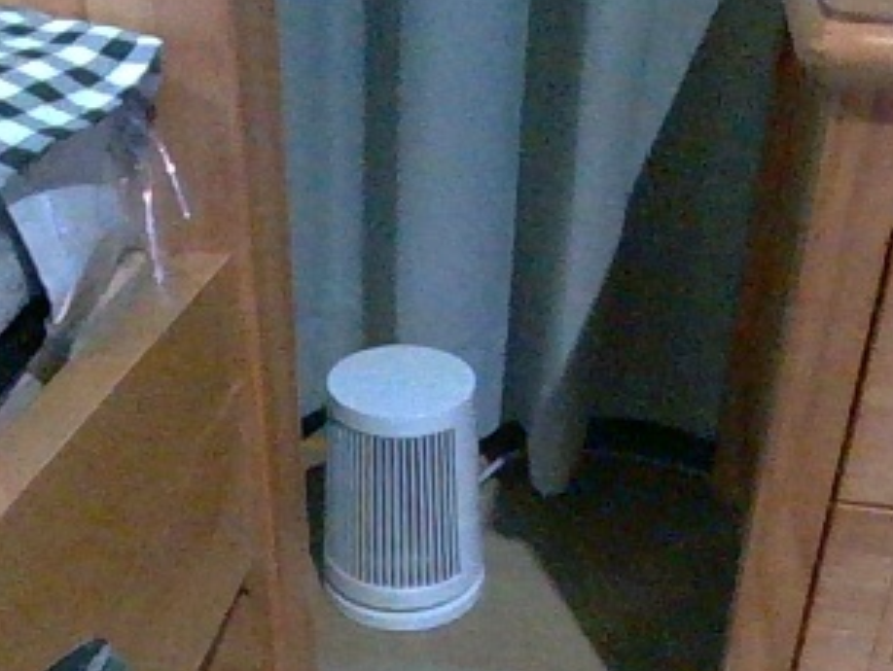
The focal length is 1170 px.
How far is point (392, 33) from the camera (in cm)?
86.6
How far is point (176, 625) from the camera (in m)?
0.455
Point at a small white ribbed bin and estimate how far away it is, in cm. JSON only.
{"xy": [404, 549], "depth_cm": 91.0}
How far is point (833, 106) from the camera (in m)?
0.493
